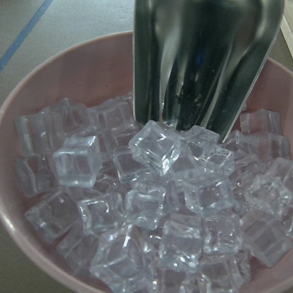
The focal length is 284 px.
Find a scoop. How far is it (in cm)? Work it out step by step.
Location: (204, 61)
Edges: (133, 71), (261, 71)
Span in the image = 261 - 133 = 128 px
True span ~ 9.5 cm
Distance = focal length * true span / span in the image = 284 * 9.5 / 128 = 21.1 cm
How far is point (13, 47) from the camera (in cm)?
34.5
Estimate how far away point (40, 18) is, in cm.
38.7
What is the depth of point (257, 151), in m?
0.217
